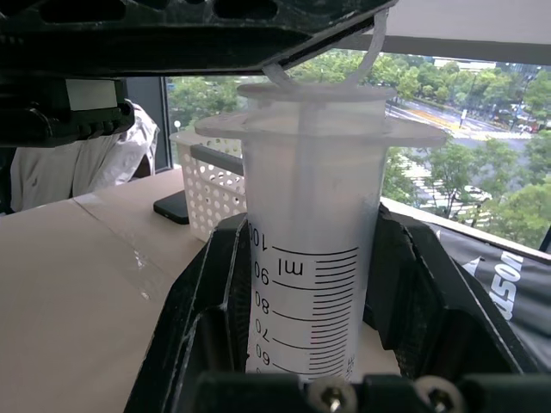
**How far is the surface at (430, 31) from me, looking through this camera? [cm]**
49.5

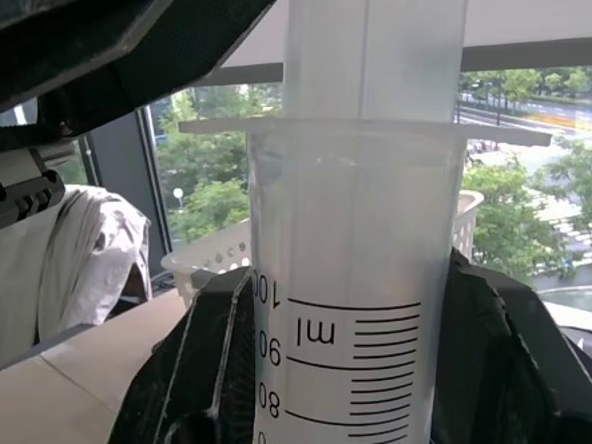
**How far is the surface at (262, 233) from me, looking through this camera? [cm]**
8.7

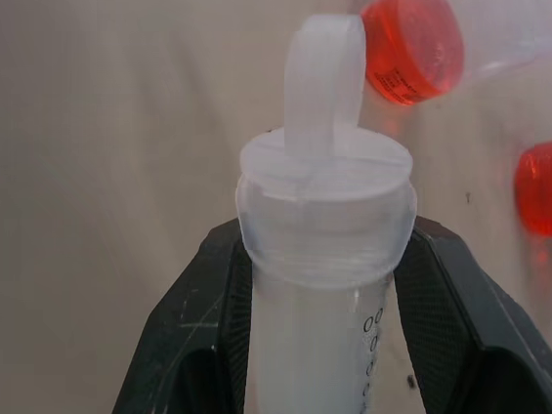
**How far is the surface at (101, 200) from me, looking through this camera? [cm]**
11.5

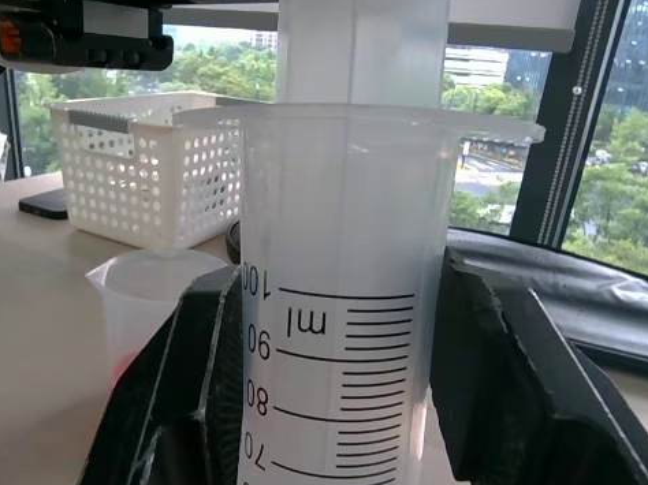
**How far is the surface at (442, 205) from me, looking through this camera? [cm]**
8.9

